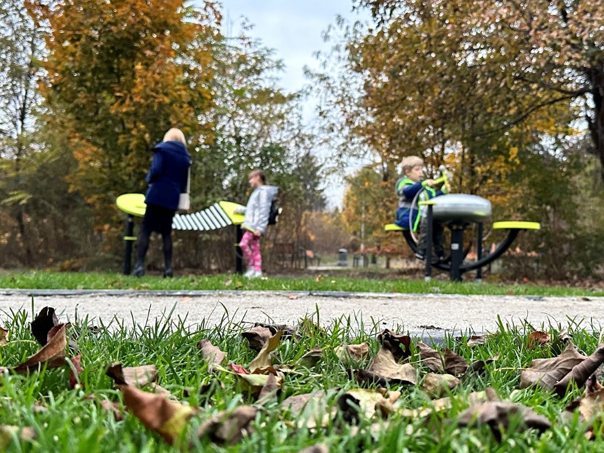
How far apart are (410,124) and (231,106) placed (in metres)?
4.93

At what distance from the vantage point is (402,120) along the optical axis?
40.2 feet

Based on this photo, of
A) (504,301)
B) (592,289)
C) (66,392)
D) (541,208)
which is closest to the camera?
(66,392)

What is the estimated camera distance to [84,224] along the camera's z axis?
14.1 m

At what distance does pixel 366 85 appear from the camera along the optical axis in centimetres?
1254

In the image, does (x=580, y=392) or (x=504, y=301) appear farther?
(x=504, y=301)

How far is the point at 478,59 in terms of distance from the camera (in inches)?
399

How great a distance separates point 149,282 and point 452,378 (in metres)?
5.28

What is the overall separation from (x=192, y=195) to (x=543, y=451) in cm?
1230

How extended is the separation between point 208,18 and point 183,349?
1084 centimetres

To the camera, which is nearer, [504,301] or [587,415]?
[587,415]

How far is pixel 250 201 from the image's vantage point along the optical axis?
30.8 ft

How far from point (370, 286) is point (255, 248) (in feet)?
11.5

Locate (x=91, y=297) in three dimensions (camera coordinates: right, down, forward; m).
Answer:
(-1.58, 0.54, 4.79)

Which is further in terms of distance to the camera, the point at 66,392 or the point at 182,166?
the point at 182,166

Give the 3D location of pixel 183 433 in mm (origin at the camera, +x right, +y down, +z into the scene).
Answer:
(-199, 350, 1054)

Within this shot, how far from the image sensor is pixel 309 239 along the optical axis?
1555cm

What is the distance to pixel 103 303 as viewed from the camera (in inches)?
168

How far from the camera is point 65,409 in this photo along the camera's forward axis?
1.28m

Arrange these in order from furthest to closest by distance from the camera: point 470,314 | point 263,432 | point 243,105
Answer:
point 243,105 > point 470,314 > point 263,432

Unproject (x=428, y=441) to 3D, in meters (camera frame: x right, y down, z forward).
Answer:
(0.24, 0.41, 1.15)

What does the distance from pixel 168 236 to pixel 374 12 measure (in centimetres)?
543

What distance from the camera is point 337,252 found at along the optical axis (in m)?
30.3
